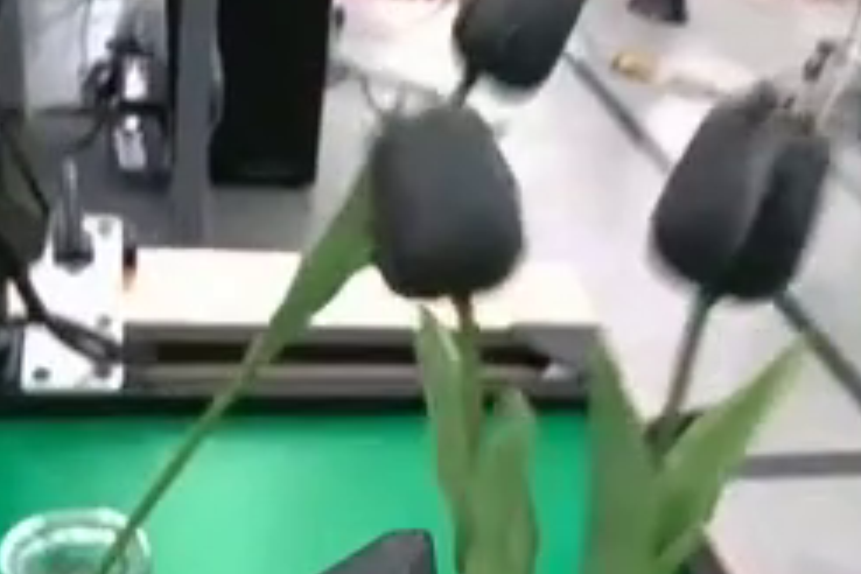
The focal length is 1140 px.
How much is the width of the near-black artificial tulip seen at (439, 176)?
A. 56 millimetres B. 11 millimetres C. 33 millimetres D. 19 millimetres
Answer: C.
